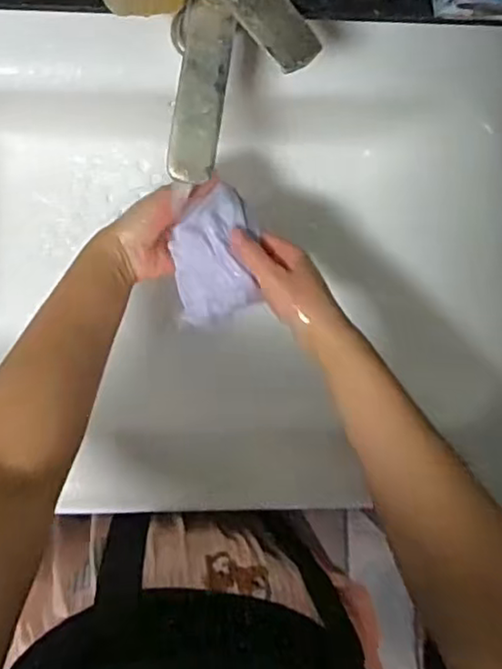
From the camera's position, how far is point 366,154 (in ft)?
2.35

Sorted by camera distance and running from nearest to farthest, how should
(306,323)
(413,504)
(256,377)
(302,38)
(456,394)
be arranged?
(302,38)
(413,504)
(306,323)
(256,377)
(456,394)

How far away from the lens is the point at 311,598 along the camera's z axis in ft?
1.79

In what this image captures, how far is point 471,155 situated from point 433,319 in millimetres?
181

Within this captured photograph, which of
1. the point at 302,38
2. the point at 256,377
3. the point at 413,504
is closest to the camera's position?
the point at 302,38

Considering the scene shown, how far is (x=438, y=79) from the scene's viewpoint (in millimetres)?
673

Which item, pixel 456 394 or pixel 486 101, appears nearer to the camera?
pixel 486 101

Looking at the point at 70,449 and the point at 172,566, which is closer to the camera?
the point at 70,449

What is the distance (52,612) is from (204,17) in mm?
458

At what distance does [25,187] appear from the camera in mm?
669

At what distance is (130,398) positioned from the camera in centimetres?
62.2

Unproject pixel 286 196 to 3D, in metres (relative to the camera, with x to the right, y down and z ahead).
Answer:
(0.042, -0.161, 0.745)

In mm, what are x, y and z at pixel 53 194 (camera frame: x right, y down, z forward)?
(-221, -154, 688)

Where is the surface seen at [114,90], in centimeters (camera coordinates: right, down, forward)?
(-15.3, -27.3, 67.5)

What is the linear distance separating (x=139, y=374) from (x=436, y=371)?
0.32 metres

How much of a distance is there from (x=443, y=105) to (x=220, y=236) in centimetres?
31.2

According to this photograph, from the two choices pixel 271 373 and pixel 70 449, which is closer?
pixel 70 449

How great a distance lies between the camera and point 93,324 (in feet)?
1.58

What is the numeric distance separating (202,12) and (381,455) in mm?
340

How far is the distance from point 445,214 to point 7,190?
478 mm

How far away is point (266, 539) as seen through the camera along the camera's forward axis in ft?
2.08

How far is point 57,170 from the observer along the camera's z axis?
0.68 meters

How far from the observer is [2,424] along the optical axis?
0.40 meters
